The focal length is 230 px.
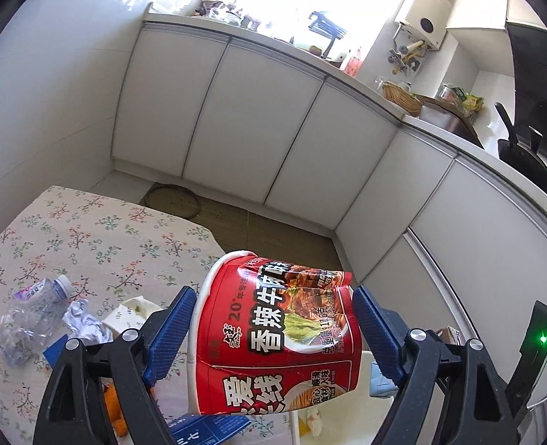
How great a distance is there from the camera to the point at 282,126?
0.860 meters

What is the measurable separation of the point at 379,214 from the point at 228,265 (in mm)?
885

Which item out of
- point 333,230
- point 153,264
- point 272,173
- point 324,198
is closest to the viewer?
point 153,264

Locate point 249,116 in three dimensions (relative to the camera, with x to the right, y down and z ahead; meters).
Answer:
(-0.094, -0.421, 0.829)

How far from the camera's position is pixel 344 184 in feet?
3.361

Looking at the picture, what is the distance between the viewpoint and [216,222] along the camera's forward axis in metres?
0.956

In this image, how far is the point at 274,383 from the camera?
0.080 meters

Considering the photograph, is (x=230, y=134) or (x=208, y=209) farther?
(x=208, y=209)

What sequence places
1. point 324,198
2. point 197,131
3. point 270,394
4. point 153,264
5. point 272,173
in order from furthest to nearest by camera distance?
point 324,198
point 272,173
point 197,131
point 153,264
point 270,394

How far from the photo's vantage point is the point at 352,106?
2.674 ft

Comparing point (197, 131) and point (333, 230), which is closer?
point (197, 131)

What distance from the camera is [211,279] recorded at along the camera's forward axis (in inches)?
4.11

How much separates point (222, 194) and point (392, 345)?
1.036 m

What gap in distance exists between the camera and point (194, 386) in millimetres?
70

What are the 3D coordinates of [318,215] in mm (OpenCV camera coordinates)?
(226, -35, 1119)

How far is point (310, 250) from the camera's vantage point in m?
1.079

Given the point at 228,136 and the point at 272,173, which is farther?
the point at 272,173

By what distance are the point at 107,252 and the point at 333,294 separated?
385 millimetres

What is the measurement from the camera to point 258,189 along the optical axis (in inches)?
40.27

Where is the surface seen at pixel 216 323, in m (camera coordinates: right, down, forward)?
(-0.025, 0.043, 0.089)

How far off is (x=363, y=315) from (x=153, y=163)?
1057 millimetres

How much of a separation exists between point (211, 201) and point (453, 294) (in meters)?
1.035

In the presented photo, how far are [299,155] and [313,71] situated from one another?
1.203 feet
